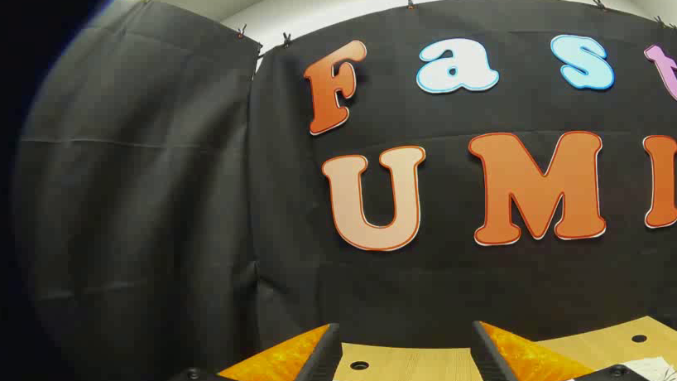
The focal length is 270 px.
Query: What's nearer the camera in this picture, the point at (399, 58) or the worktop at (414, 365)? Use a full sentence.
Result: Between the point at (399, 58) and the worktop at (414, 365), the one more in the foreground is the worktop at (414, 365).
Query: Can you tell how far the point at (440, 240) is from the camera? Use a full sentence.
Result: The point at (440, 240) lies at roughly 26.0 inches from the camera.
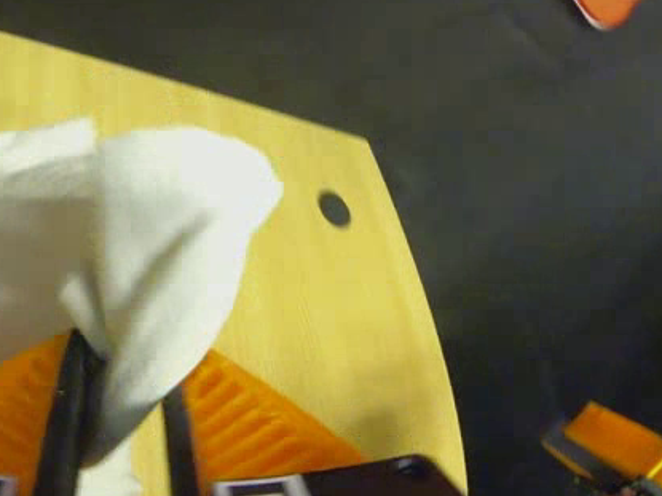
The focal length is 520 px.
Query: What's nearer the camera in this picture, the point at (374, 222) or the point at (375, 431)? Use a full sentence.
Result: Between the point at (374, 222) and the point at (375, 431), the one more in the foreground is the point at (375, 431).
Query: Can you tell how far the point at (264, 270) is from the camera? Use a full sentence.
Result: The point at (264, 270) lies at roughly 18.9 inches from the camera.
